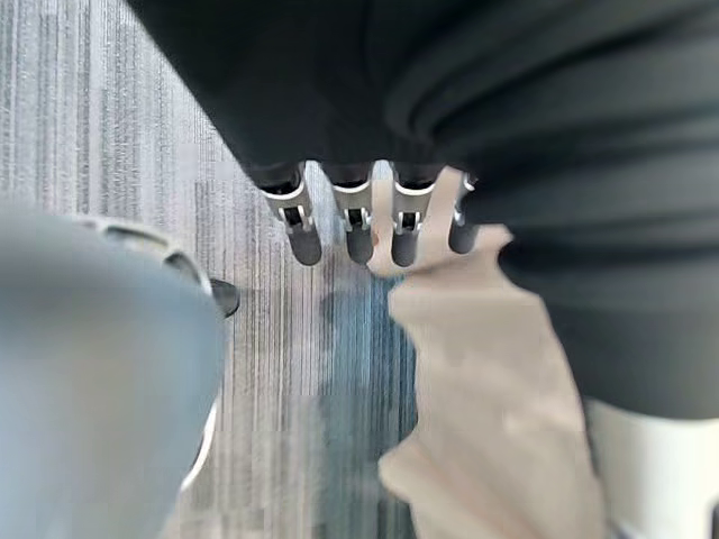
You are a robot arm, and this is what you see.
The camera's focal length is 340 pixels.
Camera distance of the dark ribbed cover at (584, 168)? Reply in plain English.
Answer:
The dark ribbed cover at (584, 168) sits 0.055 m from the camera.
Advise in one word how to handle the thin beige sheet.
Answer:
Gently
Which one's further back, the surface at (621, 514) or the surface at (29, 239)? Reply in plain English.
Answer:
Measured from the camera, the farther of the surface at (621, 514) and the surface at (29, 239) is the surface at (29, 239).
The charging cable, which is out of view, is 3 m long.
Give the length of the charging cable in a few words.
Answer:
3 m long
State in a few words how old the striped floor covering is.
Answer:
Can't tell from the photo.
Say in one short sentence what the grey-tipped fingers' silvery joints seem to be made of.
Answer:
The joints seem to be made of metal.
